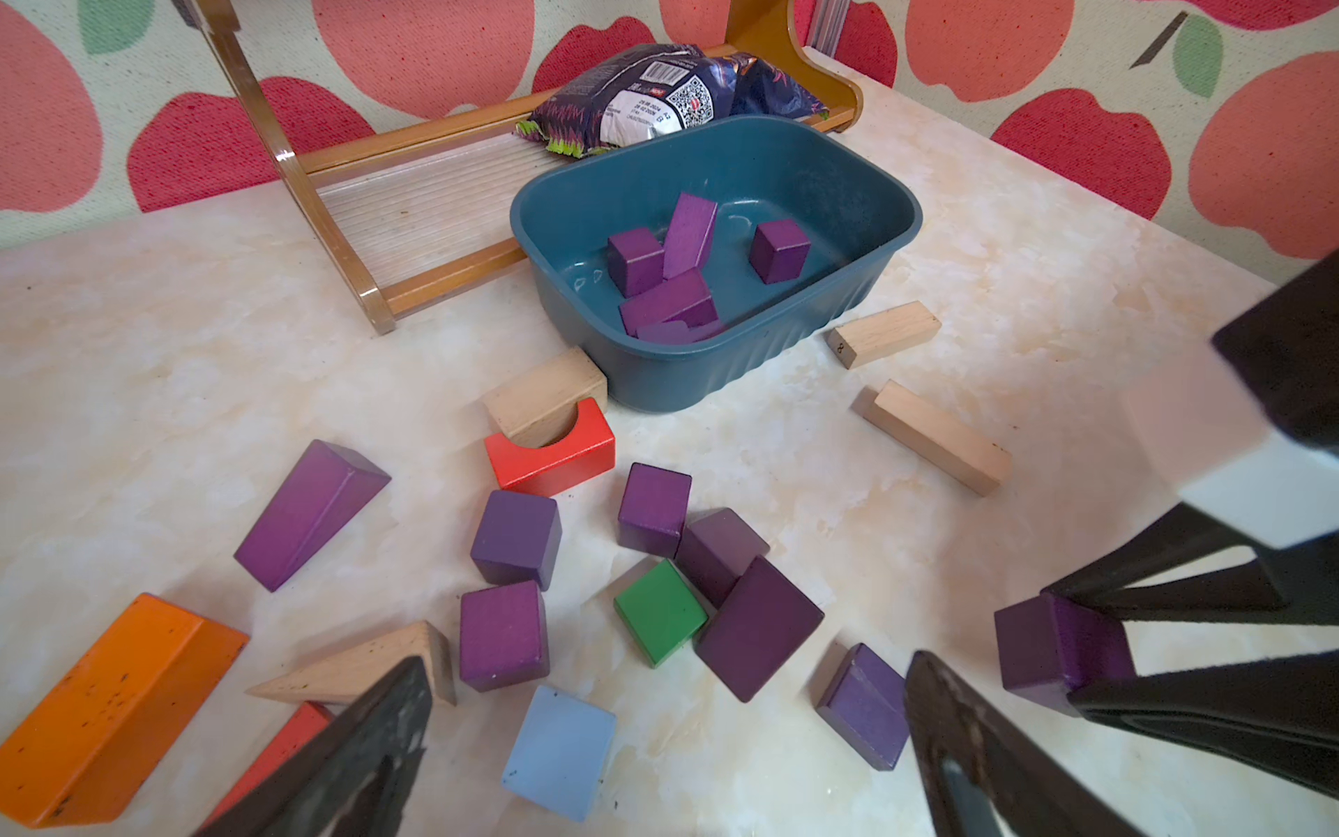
Input: If the light-blue block seen at column 555, row 765 started tipping sideways toward the orange block seen at column 169, row 667, which side of the light-blue block seen at column 555, row 765, right or left as the camera sees it, would need a brace?
[1] left
[2] right
Output: 1
Input: In 'from the camera, the orange block seen at column 169, row 667 is on the ___ of the light-blue block seen at column 555, row 765', which option is correct, right or left?
[1] right
[2] left
Output: 2
Input: Printing this photo line by line beginning at the top, would the green block seen at column 657, row 605 start printing later than the light-blue block seen at column 555, row 765?
[1] yes
[2] no
Output: 2
